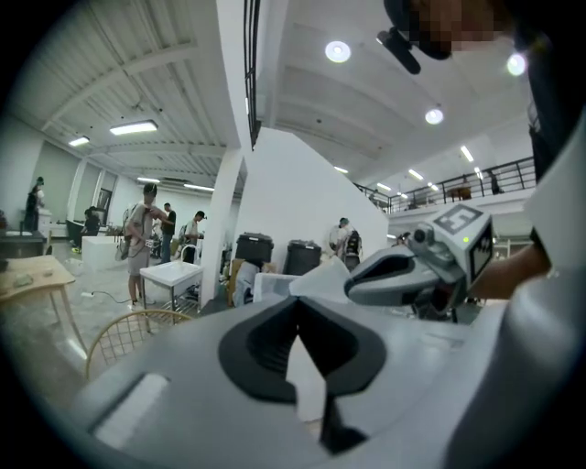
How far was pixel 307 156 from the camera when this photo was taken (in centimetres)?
314.5

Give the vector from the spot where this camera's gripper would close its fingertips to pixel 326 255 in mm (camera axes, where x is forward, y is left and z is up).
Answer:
(2913, -712, -554)

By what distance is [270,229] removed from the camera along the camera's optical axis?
110.33 inches

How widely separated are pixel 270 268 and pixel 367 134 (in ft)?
21.246

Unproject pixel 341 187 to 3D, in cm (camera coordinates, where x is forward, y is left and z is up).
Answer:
(337.2, -122.4, 105.3)

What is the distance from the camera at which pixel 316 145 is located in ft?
20.660

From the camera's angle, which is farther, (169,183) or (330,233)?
(169,183)

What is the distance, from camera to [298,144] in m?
3.102

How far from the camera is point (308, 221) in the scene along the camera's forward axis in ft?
9.982

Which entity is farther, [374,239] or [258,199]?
[374,239]

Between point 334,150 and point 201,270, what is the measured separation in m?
7.352

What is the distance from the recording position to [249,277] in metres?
1.366

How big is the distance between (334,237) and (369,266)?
3.130 meters

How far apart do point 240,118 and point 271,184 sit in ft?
4.948

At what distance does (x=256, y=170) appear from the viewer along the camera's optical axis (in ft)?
9.215

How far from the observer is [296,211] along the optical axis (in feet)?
9.779

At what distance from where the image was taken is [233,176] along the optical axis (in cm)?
188.7

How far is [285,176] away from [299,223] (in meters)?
1.092

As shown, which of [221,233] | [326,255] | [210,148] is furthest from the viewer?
[326,255]

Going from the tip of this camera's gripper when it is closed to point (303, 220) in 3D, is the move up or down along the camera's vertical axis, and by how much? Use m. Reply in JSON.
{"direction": "up", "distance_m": 0.227}

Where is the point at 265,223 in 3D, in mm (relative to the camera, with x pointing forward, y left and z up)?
(2790, 583, 106)

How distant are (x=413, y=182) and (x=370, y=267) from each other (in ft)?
28.901

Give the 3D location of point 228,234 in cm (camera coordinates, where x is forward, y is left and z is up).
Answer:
(462.1, 234.3, -24.2)

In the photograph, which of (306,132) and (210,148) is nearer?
(210,148)

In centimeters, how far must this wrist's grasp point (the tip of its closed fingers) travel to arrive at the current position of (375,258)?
12.4

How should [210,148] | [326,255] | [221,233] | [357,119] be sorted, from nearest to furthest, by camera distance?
[221,233] → [210,148] → [326,255] → [357,119]

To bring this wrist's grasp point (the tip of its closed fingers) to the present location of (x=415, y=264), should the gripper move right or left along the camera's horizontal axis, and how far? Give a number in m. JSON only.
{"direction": "right", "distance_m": 0.139}
